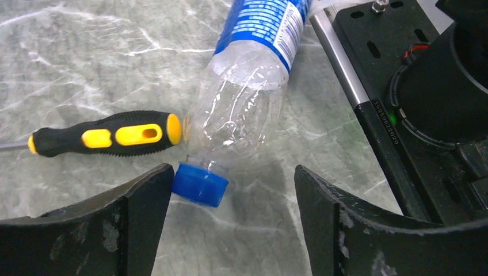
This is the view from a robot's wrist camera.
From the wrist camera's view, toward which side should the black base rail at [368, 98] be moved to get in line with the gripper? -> left
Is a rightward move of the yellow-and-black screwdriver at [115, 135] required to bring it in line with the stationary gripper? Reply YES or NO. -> YES
